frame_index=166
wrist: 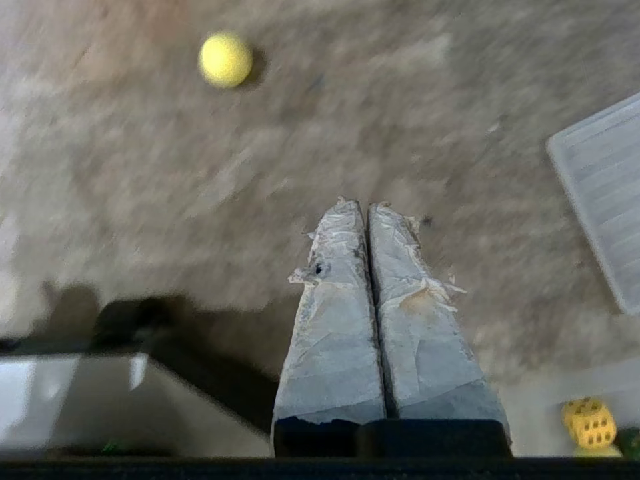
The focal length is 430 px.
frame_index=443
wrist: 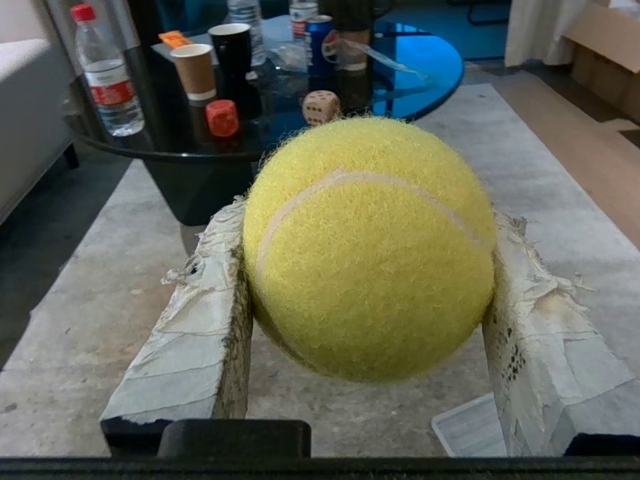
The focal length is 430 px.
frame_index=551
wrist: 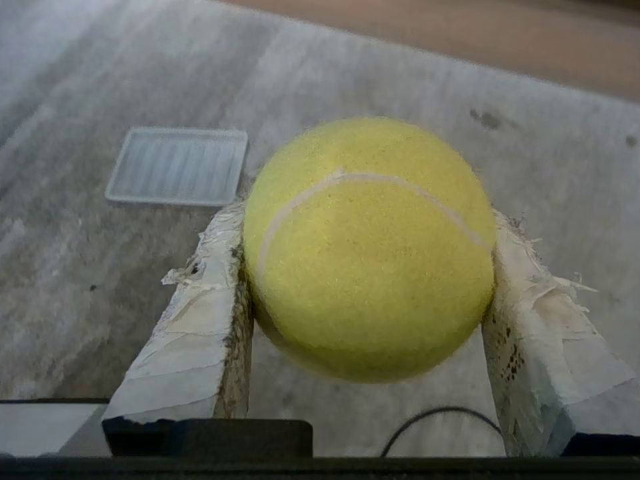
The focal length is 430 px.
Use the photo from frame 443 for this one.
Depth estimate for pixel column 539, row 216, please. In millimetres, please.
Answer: Pixel column 539, row 216 lies at roughly 1215 mm from the camera.
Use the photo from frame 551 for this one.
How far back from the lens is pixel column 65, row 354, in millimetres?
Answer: Along the camera's viewing axis, pixel column 65, row 354 is 752 mm out.
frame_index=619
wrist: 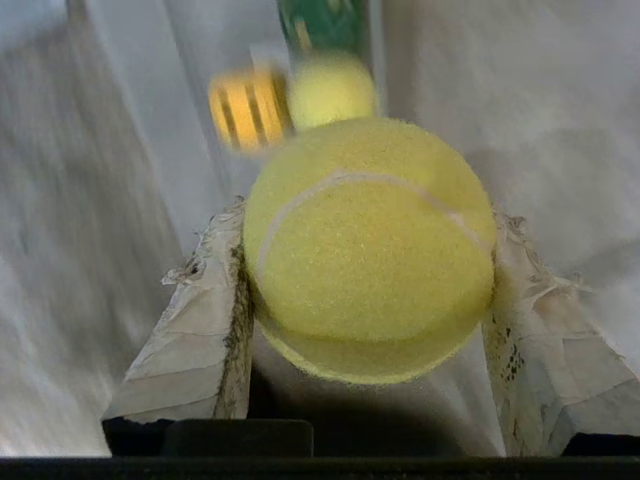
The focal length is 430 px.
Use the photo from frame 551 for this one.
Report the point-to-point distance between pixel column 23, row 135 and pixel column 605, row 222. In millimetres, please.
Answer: The actual distance between pixel column 23, row 135 and pixel column 605, row 222 is close to 1242 mm.
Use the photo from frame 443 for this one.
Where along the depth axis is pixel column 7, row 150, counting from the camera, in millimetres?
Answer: The camera is separated from pixel column 7, row 150 by 1151 mm.
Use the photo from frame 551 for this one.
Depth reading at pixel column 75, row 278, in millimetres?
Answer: The distance between the lens and pixel column 75, row 278 is 818 mm.
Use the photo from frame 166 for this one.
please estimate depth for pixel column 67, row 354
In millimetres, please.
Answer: The depth at pixel column 67, row 354 is 418 mm.
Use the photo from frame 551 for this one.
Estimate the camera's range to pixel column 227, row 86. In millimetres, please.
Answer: The distance from the camera to pixel column 227, row 86 comes out to 1019 mm.
